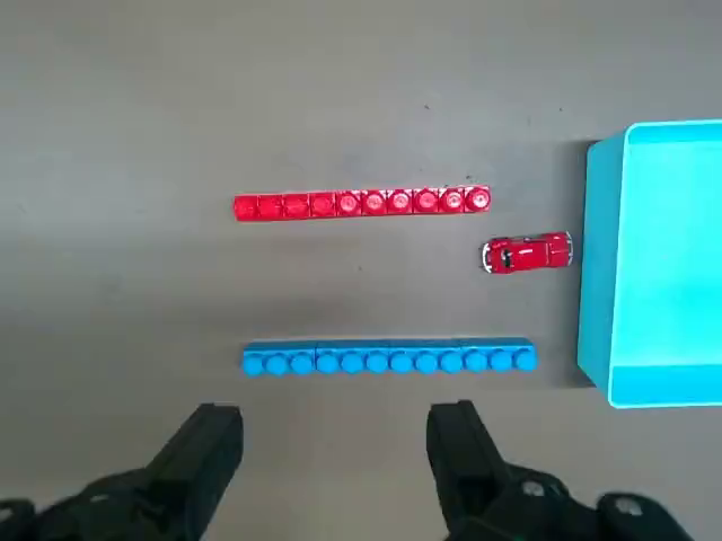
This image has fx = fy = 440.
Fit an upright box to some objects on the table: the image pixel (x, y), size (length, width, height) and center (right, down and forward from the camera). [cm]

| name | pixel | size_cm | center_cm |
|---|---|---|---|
| red toy car | [505, 255] | [10.8, 4.2, 3.9] | [20.9, -2.4, 55.1] |
| blue toy brick strip | [402, 356] | [36.6, 3.7, 5.5] | [3.4, 10.8, 57.0] |

